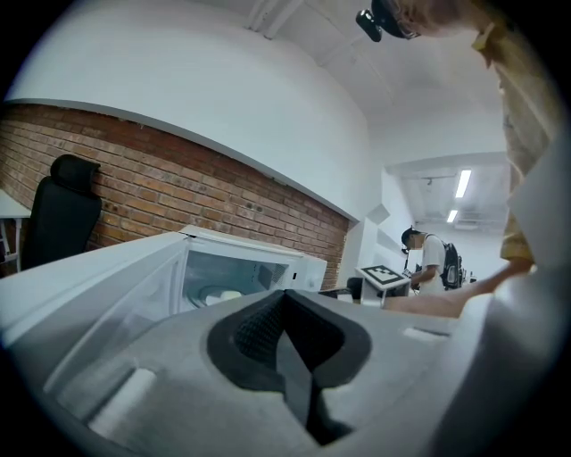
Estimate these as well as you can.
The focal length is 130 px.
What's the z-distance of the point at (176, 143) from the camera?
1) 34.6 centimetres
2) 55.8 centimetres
2)
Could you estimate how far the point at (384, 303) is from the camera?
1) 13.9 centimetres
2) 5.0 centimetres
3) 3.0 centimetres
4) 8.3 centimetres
1)
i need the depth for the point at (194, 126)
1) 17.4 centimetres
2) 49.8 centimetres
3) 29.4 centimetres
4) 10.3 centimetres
2)
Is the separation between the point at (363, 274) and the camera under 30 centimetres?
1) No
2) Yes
2)
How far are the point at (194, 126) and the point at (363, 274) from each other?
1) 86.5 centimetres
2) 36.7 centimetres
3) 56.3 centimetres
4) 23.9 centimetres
1)
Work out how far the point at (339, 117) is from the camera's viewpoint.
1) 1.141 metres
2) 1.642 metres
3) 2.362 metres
1)
